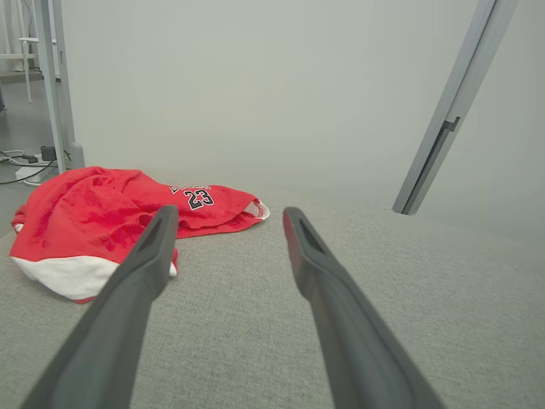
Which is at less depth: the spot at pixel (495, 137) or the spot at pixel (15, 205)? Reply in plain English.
The spot at pixel (495, 137) is nearer the lens.
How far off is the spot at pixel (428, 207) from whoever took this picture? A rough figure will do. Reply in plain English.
Around 31 inches.
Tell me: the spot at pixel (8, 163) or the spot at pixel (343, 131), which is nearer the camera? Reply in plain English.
Pretty sure it's the spot at pixel (343, 131).
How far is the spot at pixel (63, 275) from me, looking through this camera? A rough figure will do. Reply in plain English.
That's 8 inches.
